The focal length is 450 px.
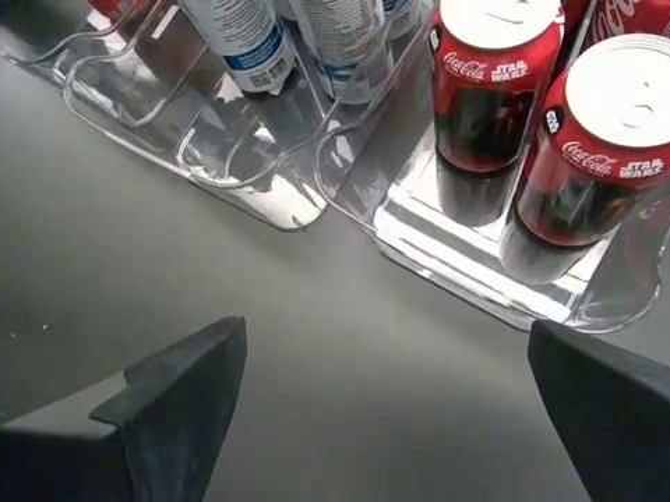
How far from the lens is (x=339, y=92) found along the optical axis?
1.129ft

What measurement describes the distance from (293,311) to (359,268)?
0.06 meters

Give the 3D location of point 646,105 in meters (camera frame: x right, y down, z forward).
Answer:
(0.129, -0.060, 0.183)

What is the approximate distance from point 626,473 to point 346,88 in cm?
29.6

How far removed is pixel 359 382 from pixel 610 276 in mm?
176

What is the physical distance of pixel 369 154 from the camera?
35.0 cm

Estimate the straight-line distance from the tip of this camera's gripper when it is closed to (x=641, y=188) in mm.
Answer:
165

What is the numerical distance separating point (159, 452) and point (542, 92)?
0.819 feet

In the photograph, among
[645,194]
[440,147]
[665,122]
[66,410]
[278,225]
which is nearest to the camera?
[66,410]

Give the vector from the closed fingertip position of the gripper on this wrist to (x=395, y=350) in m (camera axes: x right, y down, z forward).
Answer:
(0.028, 0.048, 0.194)

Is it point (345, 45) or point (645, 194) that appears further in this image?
point (345, 45)

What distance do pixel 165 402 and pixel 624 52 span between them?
22.3cm

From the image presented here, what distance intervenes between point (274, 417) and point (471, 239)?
182 mm

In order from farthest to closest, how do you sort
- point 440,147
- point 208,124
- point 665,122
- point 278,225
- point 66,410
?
point 208,124 → point 278,225 → point 440,147 → point 665,122 → point 66,410

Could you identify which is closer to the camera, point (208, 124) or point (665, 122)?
point (665, 122)

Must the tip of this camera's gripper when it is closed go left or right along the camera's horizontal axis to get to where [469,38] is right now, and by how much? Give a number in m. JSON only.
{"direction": "right", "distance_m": 0.050}

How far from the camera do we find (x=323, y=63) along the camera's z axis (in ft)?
1.03

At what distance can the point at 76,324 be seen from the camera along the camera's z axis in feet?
1.20

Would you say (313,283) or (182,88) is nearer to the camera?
(313,283)

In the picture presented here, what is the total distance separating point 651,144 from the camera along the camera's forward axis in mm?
179

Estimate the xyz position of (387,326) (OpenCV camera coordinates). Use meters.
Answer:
(0.036, 0.052, 0.309)

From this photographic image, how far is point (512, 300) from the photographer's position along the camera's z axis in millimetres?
295

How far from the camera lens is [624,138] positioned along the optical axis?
0.596 ft

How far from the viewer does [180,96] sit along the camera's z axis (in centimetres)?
41.0

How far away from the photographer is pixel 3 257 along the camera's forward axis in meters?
0.41

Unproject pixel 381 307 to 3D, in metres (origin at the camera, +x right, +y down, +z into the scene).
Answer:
(0.033, 0.039, 0.314)

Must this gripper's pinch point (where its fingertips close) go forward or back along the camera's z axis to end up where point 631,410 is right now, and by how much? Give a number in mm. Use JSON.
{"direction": "back", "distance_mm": 36}
